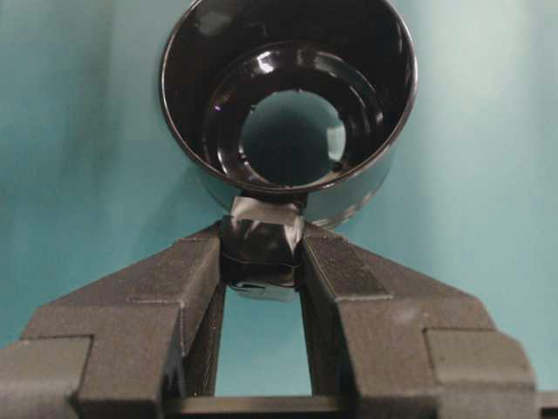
(1) What is the direct line distance between the surface at [112, 389] and the surface at [464, 113]? [centimetres]
Solution: 18.7
(2) Range to the surface at [269, 44]? [centimetres]
Solution: 18.5
(3) Is the surface at [35, 91] nearer than 36cm to the camera or not? Write 1 for yes and 0 for no.
Solution: 1
(4) Can you measure the surface at [192, 288] to the surface at [131, 320]? [centimetres]
Solution: 1.8
(5) Guess how far the surface at [192, 288] is from the lens. [centimetres]
Solution: 10.0
(6) distance camera the surface at [369, 224]
[centimetres]
Solution: 20.8
(7) closer to camera: the surface at [464, 113] or the surface at [131, 320]?
Solution: surface at [131, 320]
(8) how far is it the surface at [269, 44] to the surface at [369, 224]
[centimetres]
Solution: 7.5
